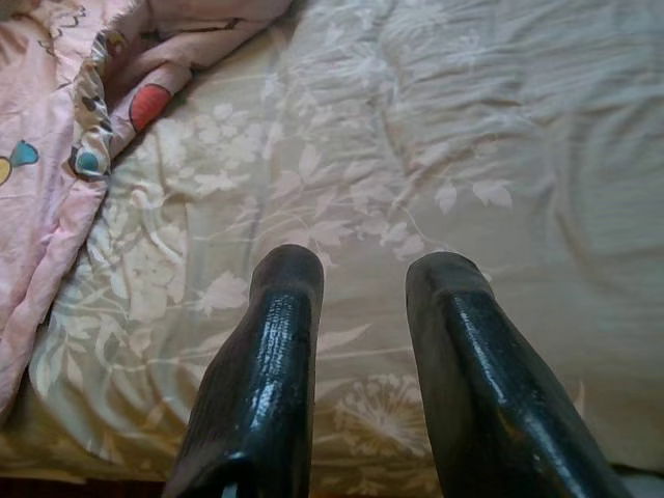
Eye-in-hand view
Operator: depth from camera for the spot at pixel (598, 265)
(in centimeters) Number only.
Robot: 32.7
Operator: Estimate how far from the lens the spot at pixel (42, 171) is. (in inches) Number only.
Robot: 20.1
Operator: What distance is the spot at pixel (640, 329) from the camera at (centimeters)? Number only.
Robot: 29.9
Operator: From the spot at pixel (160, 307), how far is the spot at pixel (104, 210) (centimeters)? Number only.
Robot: 16.7
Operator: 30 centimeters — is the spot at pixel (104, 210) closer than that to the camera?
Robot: no
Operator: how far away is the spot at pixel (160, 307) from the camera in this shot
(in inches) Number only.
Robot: 16.4
